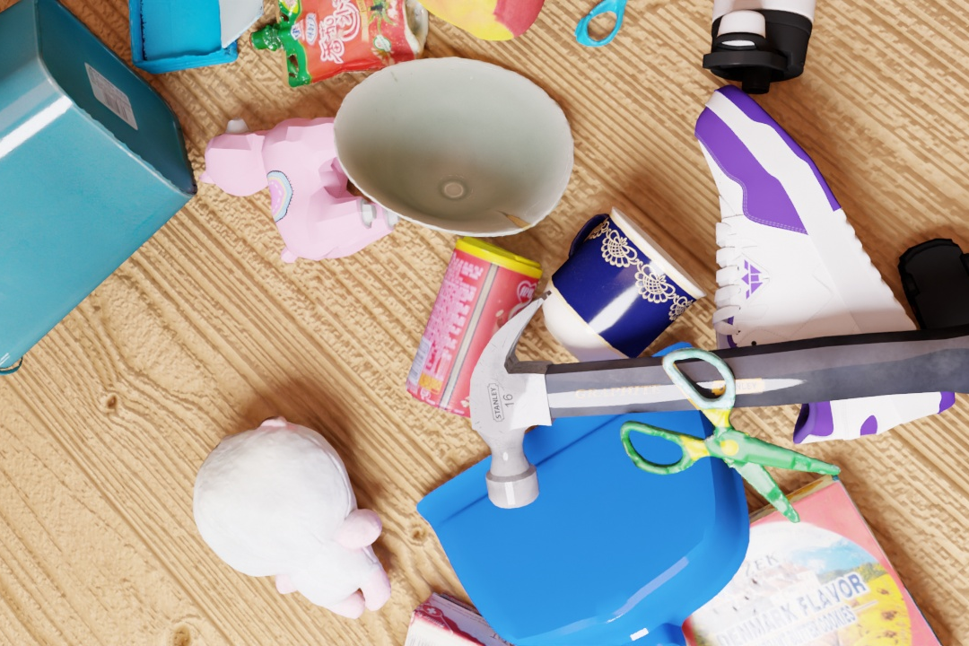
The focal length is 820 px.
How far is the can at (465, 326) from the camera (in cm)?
60.6
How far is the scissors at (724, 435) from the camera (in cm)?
48.2
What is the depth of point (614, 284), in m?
0.53
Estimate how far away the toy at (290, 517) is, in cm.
64.2
